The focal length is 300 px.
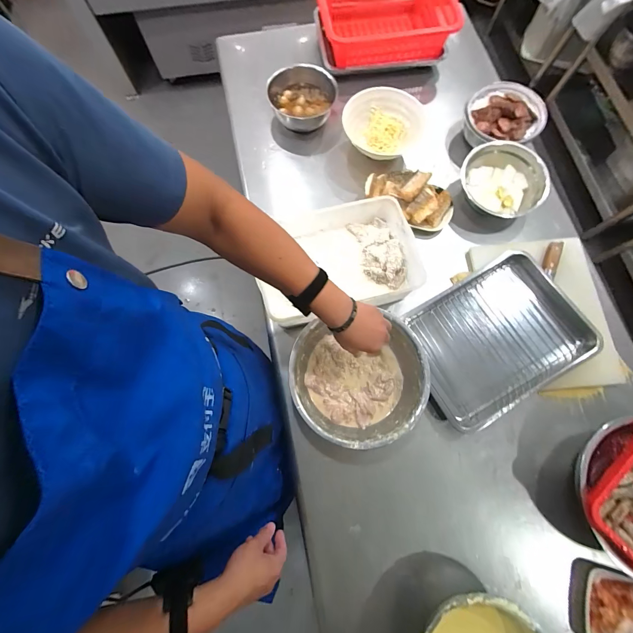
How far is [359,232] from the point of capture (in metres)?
0.759

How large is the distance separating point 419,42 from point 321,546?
1311 mm

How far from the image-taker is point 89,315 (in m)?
0.215

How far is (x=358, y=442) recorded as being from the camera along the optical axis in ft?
1.892

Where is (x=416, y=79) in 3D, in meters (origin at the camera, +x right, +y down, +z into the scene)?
(0.317, -0.749, 0.954)

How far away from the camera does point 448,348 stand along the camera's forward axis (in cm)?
71.9

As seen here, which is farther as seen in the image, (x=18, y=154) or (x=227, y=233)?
(x=227, y=233)

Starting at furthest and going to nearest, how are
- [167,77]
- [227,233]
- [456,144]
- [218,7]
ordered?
[167,77] → [218,7] → [456,144] → [227,233]

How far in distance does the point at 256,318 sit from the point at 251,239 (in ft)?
3.234

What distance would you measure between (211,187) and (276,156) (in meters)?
0.603

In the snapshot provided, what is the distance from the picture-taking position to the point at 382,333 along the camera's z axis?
529 mm

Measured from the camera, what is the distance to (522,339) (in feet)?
2.312

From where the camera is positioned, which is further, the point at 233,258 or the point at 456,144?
the point at 456,144

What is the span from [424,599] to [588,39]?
2.327 meters

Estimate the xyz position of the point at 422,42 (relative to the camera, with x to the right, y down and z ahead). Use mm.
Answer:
(301, -778, 857)

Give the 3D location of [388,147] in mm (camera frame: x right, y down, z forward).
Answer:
(201, -476, 848)

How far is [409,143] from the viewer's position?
852 millimetres

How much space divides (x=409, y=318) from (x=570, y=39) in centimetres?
193.5

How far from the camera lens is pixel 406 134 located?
850mm

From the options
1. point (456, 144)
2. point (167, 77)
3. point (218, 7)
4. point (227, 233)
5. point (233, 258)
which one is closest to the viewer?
point (227, 233)

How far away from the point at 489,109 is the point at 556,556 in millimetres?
1069

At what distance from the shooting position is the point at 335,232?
2.575 feet

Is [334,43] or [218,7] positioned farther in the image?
[218,7]
